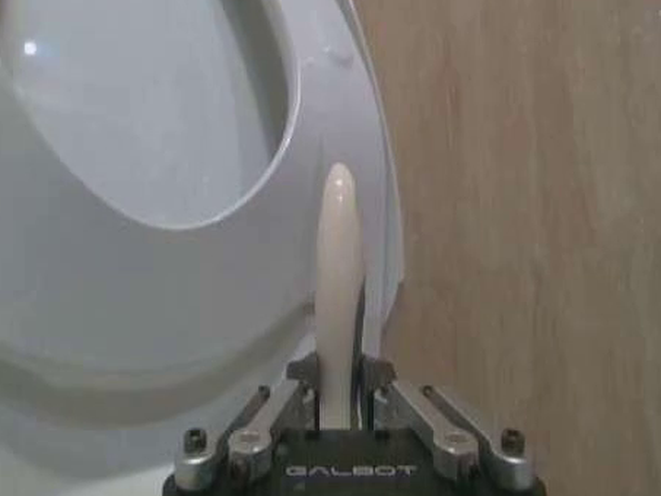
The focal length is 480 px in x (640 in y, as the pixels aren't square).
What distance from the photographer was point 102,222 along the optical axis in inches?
9.18

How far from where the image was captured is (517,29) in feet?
2.19

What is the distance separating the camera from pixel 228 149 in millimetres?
382

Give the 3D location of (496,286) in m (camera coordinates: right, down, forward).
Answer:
(0.236, 0.041, 0.681)

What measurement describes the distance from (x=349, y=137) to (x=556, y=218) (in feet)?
1.26

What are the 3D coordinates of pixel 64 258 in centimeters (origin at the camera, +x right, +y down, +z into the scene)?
(-12.7, 0.4, 22.3)

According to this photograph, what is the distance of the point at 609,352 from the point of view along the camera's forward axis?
57.3 cm

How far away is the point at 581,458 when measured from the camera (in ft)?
1.95

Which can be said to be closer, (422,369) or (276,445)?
(276,445)

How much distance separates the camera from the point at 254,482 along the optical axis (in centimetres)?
11.5

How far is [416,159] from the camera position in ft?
2.59

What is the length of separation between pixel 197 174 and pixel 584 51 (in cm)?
50.9

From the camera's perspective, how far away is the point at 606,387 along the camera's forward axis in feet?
1.89

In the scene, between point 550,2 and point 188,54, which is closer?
point 188,54

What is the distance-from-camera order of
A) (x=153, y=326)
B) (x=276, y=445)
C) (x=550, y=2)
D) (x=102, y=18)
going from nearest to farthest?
(x=276, y=445) < (x=153, y=326) < (x=102, y=18) < (x=550, y=2)

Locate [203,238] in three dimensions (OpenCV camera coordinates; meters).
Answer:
(-0.071, -0.004, 0.264)

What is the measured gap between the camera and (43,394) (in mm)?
240

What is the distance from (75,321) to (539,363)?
1.884ft

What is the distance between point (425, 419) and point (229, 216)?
0.17 m

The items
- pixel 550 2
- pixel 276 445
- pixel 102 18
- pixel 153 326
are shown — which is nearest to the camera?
pixel 276 445

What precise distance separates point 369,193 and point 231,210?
12.7 cm

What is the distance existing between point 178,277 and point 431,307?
0.56 metres
